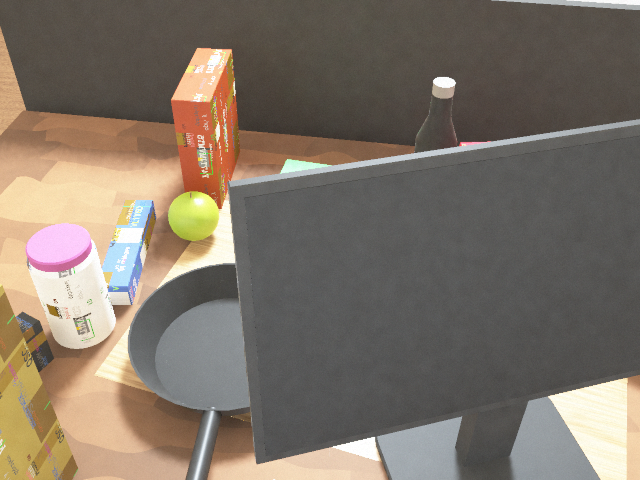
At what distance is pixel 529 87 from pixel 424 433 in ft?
2.137

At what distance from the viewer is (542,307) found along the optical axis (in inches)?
23.22

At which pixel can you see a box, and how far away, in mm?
(207, 123), 1007 mm

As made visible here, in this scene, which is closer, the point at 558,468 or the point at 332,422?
the point at 332,422

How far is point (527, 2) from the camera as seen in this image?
1.080 metres

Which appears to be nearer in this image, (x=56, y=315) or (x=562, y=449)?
(x=562, y=449)

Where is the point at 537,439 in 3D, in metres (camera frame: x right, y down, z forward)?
(0.245, 0.225, 0.787)

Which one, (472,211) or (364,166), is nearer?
(364,166)

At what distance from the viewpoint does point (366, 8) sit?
112.6 cm

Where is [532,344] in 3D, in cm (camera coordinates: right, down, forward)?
(19.0, 9.3, 62.2)

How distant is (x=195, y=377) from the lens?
2.809 ft

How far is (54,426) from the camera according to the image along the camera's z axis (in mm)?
700

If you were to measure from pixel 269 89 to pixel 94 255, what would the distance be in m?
0.538

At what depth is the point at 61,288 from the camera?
0.816 meters

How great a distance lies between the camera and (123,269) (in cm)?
95.2

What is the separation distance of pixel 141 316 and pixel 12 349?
279mm

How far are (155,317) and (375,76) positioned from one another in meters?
0.575

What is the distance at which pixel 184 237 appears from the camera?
102.6cm
